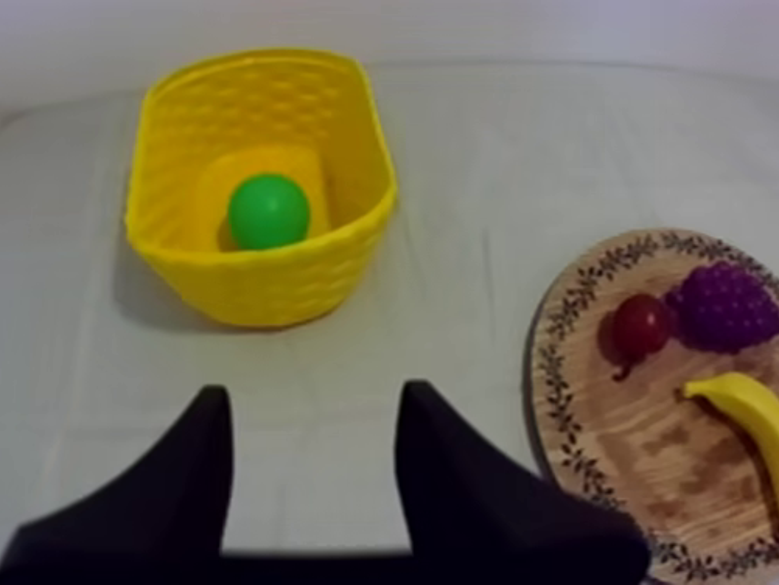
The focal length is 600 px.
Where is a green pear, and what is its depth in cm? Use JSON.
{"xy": [271, 210], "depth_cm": 46.9}
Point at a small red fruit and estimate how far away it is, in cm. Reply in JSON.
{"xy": [639, 324], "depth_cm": 40.2}
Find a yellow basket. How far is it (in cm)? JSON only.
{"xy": [251, 287], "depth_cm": 41.9}
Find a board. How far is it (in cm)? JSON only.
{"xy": [632, 444], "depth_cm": 39.7}
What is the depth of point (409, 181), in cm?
57.4
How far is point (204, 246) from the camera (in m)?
0.528
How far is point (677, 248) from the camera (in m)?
0.476
